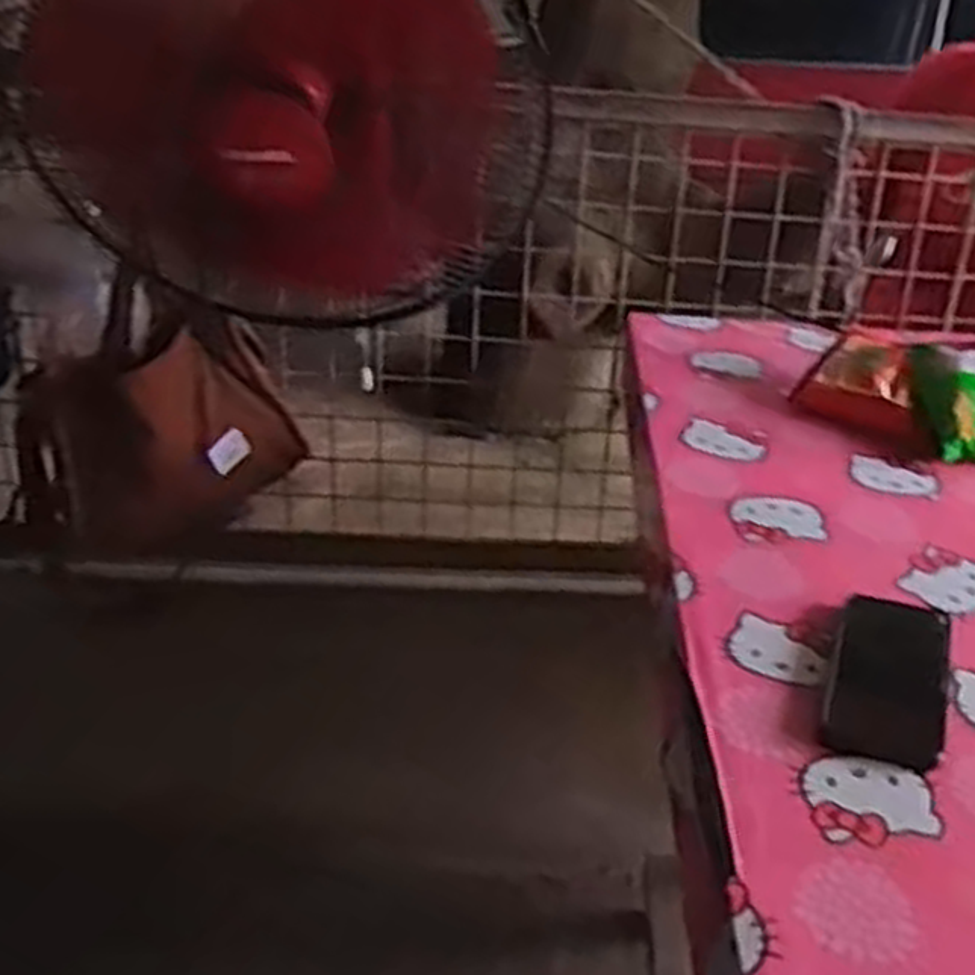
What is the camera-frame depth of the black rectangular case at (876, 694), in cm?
80.3
